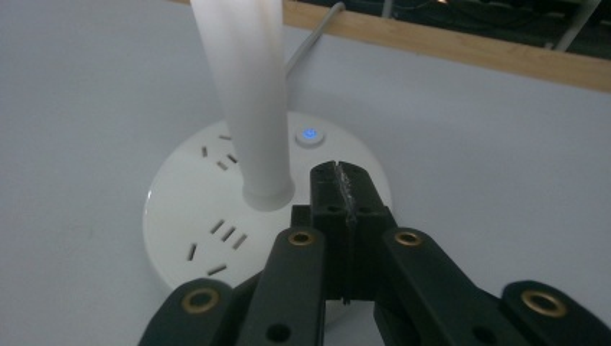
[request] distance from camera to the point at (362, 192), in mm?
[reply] 87
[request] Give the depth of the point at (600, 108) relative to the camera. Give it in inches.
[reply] 9.3
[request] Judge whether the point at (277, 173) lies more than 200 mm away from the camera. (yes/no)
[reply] No.
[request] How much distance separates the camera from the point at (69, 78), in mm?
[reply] 249
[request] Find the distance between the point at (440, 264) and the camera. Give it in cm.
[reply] 6.3
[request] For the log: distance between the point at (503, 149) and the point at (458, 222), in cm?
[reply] 7.4
